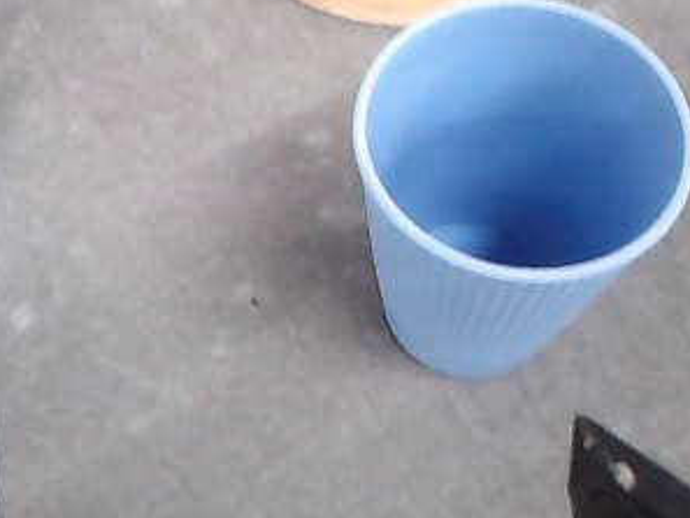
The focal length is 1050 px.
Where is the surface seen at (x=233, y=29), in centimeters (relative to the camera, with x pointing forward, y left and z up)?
(41.4, 4.4, 9.2)

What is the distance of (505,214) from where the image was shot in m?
0.355

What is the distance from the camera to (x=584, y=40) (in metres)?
0.286

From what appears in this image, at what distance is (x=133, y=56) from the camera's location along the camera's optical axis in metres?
0.408

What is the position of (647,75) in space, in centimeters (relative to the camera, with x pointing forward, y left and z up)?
(27.6, -7.7, 4.7)

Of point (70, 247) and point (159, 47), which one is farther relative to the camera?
point (159, 47)

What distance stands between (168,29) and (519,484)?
0.218m

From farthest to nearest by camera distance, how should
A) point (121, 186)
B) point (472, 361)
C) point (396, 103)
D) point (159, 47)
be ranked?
point (159, 47) → point (121, 186) → point (472, 361) → point (396, 103)

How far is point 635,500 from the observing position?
10.9cm

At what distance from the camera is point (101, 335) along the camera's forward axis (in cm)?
35.7

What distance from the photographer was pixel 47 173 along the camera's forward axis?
1.261 feet

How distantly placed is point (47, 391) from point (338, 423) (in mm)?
97

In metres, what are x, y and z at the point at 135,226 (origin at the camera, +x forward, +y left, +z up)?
(0.376, 0.075, 0.012)

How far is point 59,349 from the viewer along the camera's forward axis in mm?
355

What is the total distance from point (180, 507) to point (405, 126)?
0.138 meters

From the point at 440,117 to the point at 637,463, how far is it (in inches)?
8.07

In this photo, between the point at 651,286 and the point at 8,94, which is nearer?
the point at 651,286

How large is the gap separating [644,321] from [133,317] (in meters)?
0.172

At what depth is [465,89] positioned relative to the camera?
0.308 meters

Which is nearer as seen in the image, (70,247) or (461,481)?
(461,481)

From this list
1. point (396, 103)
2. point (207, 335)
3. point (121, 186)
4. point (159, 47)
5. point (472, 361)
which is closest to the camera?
point (396, 103)

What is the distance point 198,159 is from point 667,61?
0.599ft

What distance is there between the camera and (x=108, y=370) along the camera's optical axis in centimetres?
35.2
